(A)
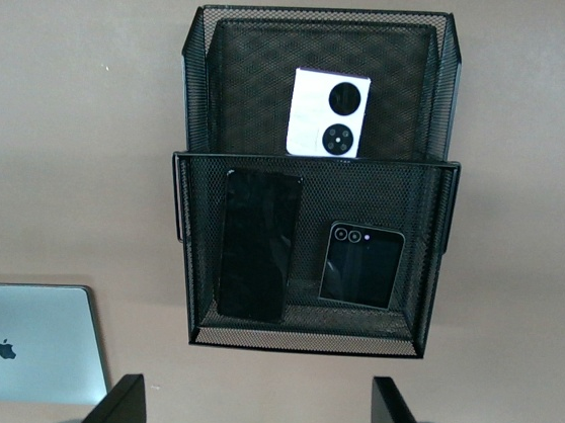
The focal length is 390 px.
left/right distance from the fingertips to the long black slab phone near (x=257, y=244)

left: 1.7 centimeters

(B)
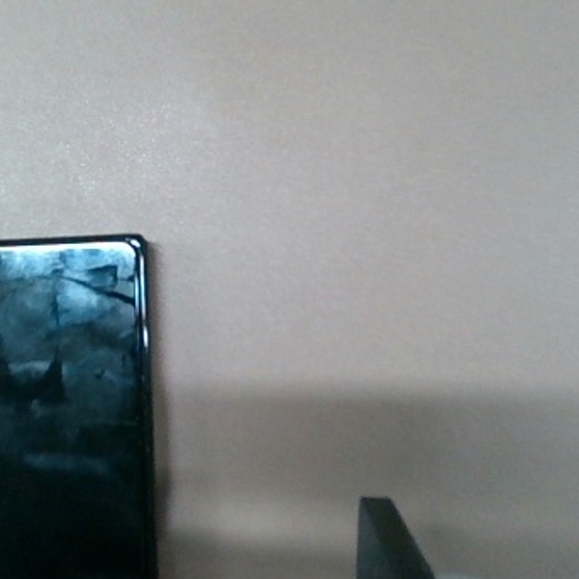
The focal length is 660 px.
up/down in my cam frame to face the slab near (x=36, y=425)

up

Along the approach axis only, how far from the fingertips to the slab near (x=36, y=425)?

3.4 centimeters

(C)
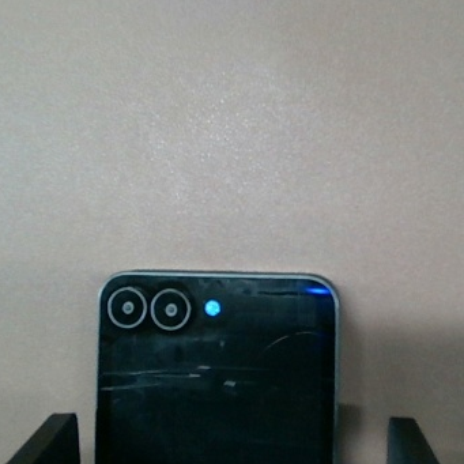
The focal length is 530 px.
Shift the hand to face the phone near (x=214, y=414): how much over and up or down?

left: 0.6 centimeters, up: 0.9 centimeters

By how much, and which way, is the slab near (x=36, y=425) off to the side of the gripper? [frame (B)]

left: 4.3 centimeters

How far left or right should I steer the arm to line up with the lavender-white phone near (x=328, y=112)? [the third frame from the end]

right: 5.4 centimeters

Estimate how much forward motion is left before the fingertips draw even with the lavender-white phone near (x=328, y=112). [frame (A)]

25.0 centimeters

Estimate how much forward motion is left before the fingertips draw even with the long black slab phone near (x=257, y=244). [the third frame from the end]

22.5 centimeters

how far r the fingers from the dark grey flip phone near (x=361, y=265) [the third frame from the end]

23.8 centimeters

